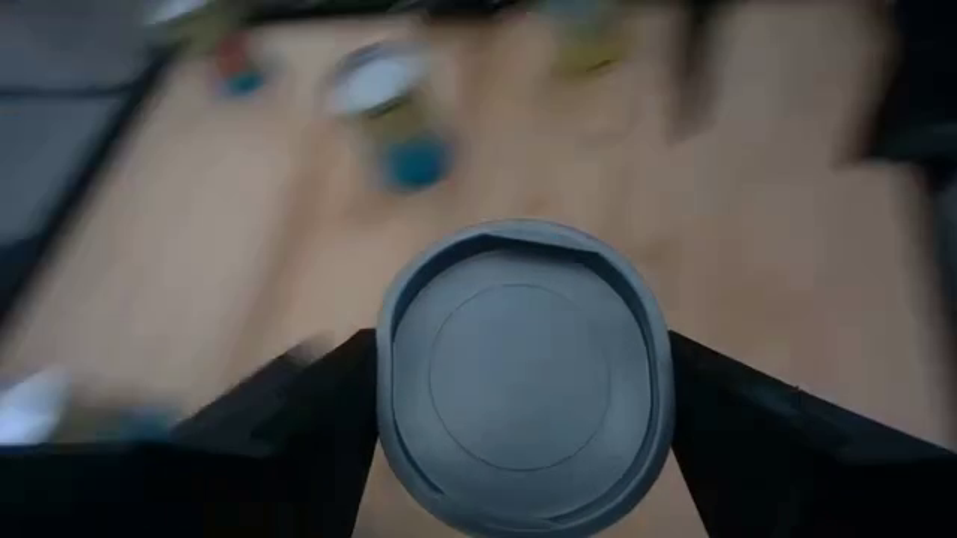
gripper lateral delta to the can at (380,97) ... left by 8.2 centimetres
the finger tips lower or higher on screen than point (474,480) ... higher
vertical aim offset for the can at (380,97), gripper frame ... up by 5.6 centimetres
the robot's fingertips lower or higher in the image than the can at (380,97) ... lower
